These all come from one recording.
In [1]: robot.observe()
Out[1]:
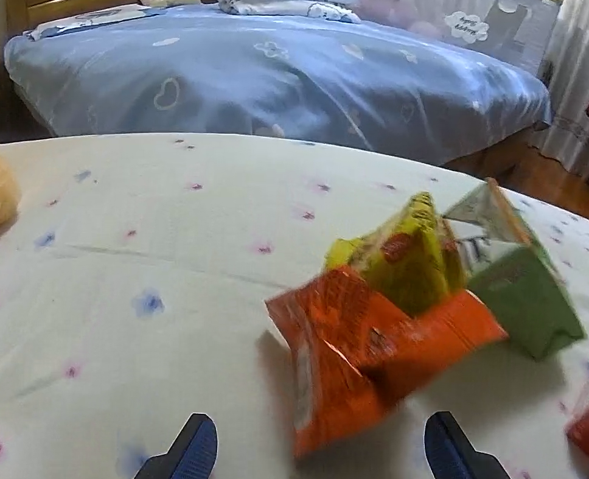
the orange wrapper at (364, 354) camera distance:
109mm
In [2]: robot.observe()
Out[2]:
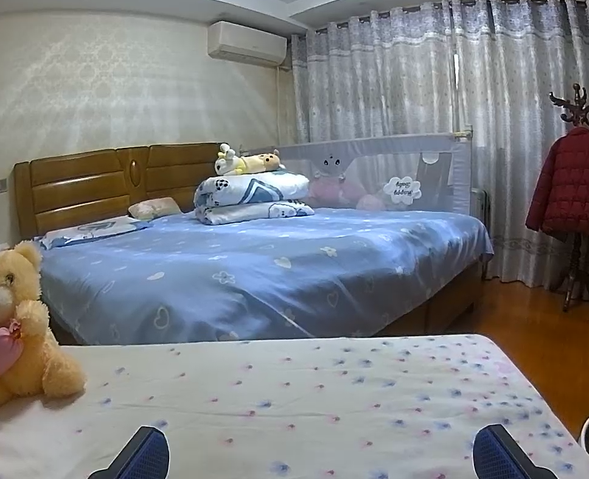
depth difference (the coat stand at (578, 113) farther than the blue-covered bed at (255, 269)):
1021mm
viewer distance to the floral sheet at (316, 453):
289mm
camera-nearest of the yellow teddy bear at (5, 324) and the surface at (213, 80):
the yellow teddy bear at (5, 324)
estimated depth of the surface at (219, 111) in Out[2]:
3016mm
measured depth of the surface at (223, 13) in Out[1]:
1405mm
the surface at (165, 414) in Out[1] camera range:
127mm
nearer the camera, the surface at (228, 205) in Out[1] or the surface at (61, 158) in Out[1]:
the surface at (228, 205) in Out[1]
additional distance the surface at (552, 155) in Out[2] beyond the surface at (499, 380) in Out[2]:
1545mm
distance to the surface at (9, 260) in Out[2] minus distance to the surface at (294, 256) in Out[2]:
-441mm
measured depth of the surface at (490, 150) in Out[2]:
2373mm
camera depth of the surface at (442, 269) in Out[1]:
143mm
